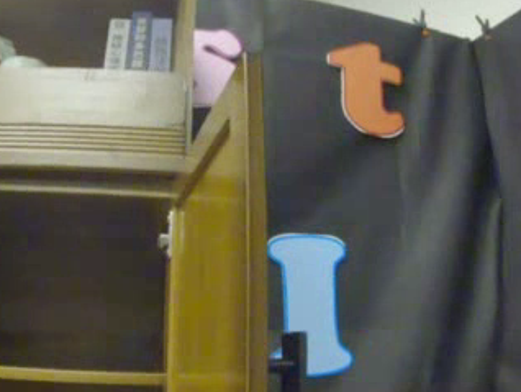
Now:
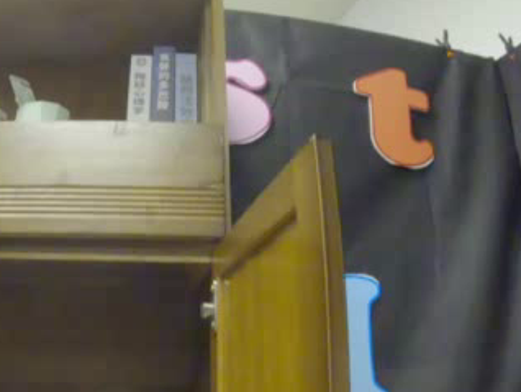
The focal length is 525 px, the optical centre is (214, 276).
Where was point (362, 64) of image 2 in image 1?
[338, 38]
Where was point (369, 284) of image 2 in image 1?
[335, 246]
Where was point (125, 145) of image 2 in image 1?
[95, 89]
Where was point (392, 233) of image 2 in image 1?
[359, 199]
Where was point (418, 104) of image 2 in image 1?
[391, 77]
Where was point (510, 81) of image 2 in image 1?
[484, 60]
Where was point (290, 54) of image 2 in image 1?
[267, 26]
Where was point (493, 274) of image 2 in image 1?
[459, 243]
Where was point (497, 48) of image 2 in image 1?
[473, 29]
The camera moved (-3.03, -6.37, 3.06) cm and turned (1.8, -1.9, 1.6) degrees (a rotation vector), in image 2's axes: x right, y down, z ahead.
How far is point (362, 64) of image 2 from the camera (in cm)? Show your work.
In image 1: (338, 38)
Lens distortion: too large to triangulate
Depth by eye ≈ 113.9 cm
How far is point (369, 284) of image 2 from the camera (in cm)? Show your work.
In image 1: (335, 246)
Lens distortion: too large to triangulate
Depth by eye ≈ 99.3 cm
